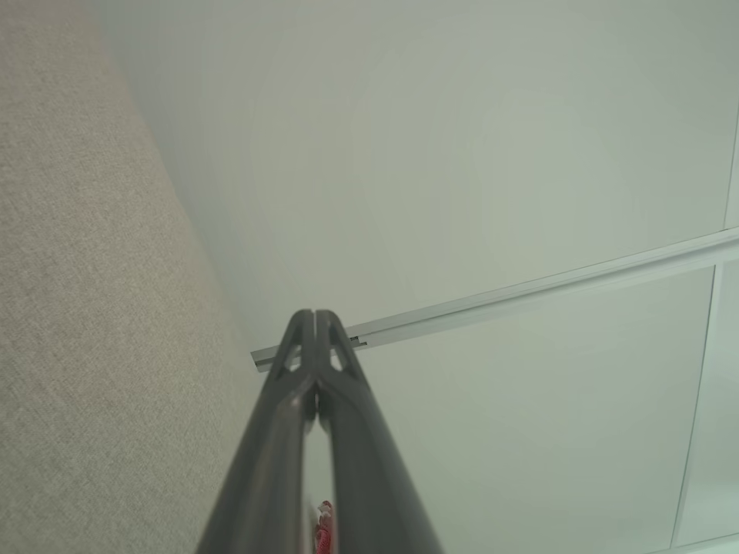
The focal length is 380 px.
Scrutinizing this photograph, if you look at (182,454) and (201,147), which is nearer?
(182,454)

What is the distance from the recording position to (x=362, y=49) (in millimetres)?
619

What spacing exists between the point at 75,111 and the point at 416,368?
78.2 cm

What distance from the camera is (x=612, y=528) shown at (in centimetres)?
115.0

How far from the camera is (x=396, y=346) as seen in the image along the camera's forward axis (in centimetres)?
84.8

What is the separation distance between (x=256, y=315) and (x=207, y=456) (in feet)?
1.737

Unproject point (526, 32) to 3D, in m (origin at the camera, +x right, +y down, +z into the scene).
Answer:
(0.247, -0.389, 0.636)

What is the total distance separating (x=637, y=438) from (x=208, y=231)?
1168 millimetres

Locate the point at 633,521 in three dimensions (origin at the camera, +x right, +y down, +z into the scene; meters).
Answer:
(0.785, 0.728, 1.144)

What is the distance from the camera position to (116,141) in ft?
0.888

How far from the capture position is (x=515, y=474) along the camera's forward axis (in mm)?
1026

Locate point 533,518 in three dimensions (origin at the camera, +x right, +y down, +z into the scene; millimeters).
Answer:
(475, 699, 1098)

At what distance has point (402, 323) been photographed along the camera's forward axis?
0.825 meters

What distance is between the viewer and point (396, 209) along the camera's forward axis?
2.384 feet

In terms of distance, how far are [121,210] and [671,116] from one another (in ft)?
2.868

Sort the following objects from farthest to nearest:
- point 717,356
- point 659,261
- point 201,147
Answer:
point 717,356, point 659,261, point 201,147

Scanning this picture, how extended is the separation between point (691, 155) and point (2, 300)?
988 millimetres

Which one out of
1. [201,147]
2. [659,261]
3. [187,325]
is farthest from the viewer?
[659,261]

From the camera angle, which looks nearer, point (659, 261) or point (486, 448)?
point (659, 261)

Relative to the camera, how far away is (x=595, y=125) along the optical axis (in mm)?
706

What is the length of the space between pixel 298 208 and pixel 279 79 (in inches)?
8.46

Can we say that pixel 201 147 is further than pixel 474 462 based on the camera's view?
No

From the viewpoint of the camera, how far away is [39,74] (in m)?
0.208
